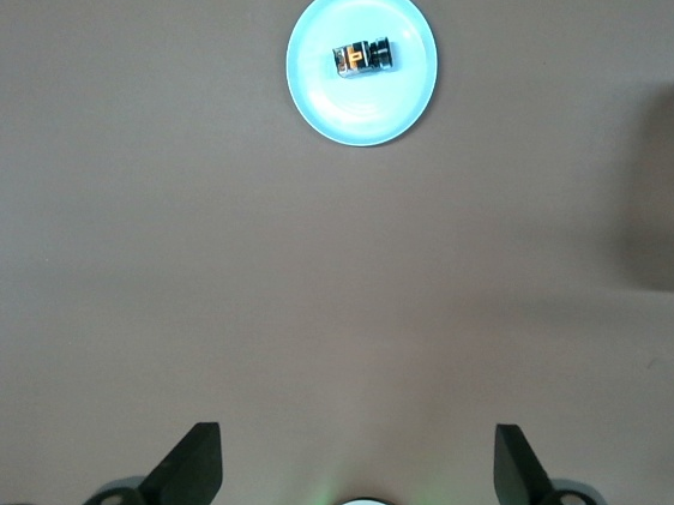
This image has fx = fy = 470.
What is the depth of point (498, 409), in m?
0.675
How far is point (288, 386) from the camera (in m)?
0.699
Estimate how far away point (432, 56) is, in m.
0.555
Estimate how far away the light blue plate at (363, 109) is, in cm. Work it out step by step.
Actual size ≈ 18.5 cm
Opposite edges: (287, 64), (437, 64)
Size in the image = 437 - 287 = 150 px
Depth = focal length · actual size / size in the image = 470 · 18.5 / 150 = 58.0 cm
